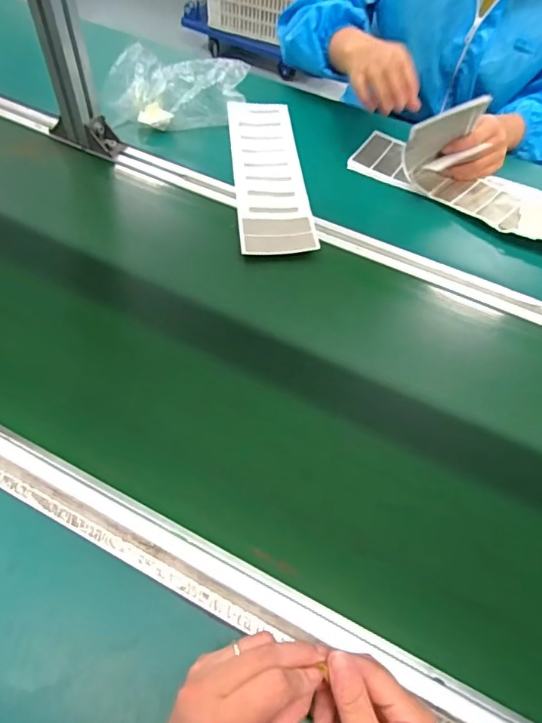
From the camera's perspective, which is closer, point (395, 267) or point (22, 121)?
point (395, 267)

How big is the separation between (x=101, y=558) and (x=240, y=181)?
53.2 centimetres

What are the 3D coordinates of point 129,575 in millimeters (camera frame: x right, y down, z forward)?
(-118, 179, 407)

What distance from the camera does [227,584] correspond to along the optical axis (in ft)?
1.320

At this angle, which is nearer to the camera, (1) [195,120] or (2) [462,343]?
(2) [462,343]

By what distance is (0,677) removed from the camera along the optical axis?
14.50 inches

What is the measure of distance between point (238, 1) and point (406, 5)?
78.94 inches

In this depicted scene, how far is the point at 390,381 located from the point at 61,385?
15.35 inches

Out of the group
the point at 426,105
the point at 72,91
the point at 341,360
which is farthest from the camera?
the point at 426,105

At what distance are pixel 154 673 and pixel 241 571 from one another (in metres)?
0.097

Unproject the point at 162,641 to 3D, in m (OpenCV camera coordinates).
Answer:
(-0.085, 0.220, 0.382)

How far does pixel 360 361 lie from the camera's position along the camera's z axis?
0.611 meters

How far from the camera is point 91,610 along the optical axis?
1.274ft

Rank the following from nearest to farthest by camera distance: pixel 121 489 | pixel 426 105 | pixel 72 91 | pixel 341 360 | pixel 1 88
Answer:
pixel 121 489, pixel 341 360, pixel 72 91, pixel 426 105, pixel 1 88

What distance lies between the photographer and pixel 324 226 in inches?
25.96

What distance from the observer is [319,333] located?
2.022 feet

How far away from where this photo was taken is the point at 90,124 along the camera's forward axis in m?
0.723

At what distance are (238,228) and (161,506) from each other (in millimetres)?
375

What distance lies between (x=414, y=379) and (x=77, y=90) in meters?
0.612

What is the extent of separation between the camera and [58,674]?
14.40 inches

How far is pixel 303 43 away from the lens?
80.5 centimetres

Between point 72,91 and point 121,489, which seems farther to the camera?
point 72,91

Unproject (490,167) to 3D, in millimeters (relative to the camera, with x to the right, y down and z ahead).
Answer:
(333, -295, 739)
